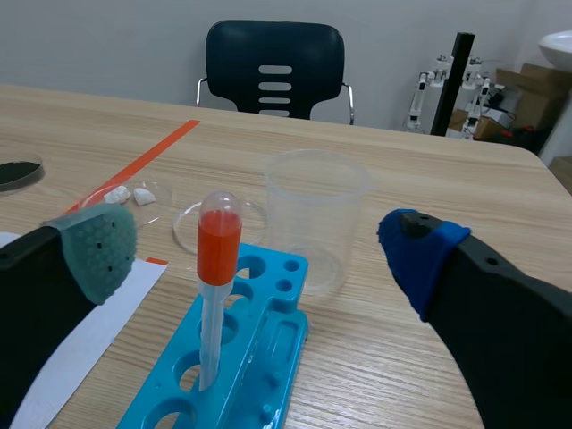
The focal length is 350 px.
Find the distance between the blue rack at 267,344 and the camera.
225 millimetres

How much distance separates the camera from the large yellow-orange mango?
large yellow-orange mango not found

